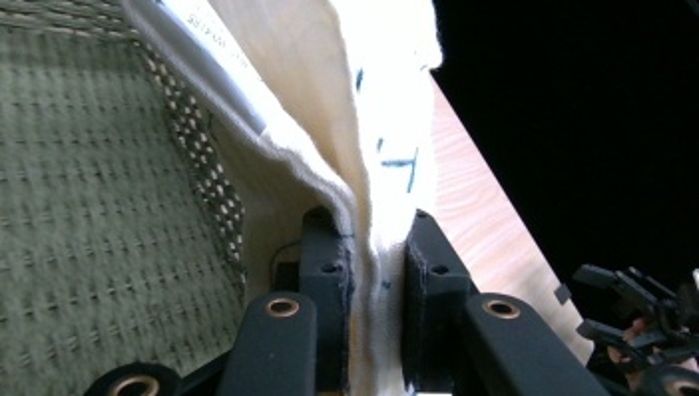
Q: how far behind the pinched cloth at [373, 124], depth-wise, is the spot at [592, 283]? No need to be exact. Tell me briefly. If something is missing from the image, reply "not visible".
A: Close to 45 cm.
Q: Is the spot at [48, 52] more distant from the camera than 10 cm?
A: Yes.
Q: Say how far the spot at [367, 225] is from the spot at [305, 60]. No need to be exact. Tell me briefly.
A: My estimate is 4 cm.
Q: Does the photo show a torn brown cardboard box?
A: No.
